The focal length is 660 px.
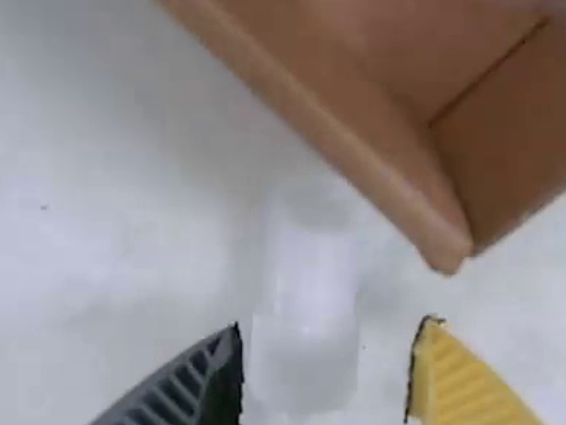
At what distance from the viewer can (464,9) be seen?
0.407ft

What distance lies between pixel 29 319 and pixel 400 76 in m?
0.098

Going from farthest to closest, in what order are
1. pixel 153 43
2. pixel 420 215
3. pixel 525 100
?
pixel 153 43
pixel 525 100
pixel 420 215

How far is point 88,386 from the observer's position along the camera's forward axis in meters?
0.157

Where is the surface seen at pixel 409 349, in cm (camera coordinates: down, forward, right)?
(3.2, 15.2, 3.0)

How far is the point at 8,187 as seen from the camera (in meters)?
0.142

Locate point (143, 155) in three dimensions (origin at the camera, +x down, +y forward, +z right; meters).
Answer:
(-0.012, 0.138, -0.029)

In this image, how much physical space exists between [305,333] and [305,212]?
0.026 m

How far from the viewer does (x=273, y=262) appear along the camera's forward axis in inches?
5.49

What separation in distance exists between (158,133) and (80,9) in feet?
0.089

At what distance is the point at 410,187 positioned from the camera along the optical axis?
0.078 meters

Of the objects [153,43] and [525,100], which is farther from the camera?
[153,43]

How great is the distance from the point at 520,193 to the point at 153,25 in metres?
0.080

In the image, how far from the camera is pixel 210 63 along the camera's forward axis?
132mm

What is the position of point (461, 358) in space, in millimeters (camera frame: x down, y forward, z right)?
(26, 116, 32)

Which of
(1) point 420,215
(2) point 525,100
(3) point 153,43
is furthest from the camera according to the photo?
(3) point 153,43

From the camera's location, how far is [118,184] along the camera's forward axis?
0.141 meters

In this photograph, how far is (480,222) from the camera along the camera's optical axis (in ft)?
0.282

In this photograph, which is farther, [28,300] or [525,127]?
[28,300]

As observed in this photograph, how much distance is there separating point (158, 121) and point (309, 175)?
1.30 inches

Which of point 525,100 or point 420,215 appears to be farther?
point 525,100

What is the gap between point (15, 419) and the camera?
160 mm
